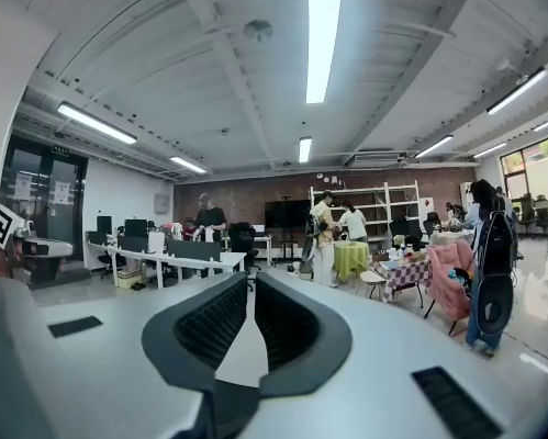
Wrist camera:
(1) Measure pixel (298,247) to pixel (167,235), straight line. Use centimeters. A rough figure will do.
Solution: 329
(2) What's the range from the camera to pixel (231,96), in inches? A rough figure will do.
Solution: 69
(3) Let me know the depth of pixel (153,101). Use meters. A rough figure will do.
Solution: 1.53
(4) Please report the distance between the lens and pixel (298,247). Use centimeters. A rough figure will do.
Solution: 460
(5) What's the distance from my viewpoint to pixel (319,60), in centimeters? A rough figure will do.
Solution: 92
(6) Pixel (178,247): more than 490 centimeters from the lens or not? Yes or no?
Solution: No.
